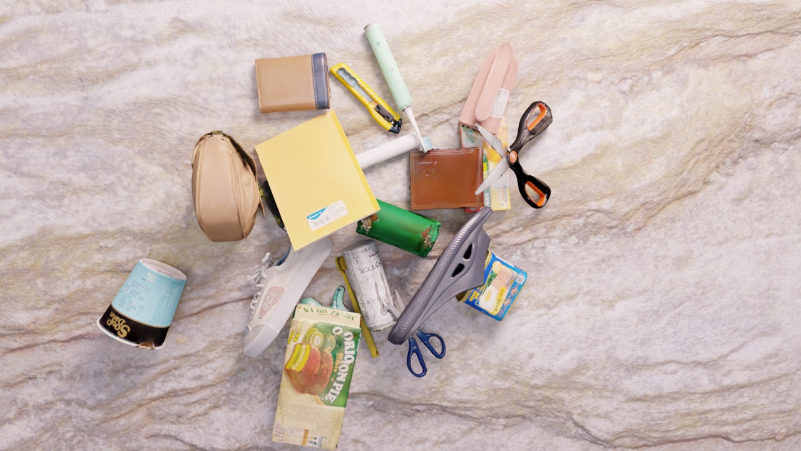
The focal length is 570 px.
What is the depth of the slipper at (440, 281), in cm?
92.4
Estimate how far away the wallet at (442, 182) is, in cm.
94.3
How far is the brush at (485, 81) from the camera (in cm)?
90.8
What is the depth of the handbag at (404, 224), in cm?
92.1
